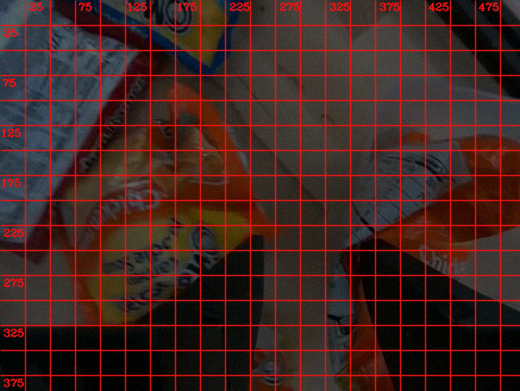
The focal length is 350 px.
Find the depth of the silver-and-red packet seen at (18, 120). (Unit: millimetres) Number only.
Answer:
187
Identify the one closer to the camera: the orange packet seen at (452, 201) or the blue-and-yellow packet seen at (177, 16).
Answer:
orange packet
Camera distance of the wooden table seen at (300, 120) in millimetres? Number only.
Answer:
213
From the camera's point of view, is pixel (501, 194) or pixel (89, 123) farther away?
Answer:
pixel (89, 123)
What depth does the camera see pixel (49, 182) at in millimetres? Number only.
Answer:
189
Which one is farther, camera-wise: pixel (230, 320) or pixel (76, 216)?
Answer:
pixel (76, 216)
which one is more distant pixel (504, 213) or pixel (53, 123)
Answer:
pixel (53, 123)
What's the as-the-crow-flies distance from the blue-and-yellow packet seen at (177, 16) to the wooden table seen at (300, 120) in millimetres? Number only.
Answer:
89
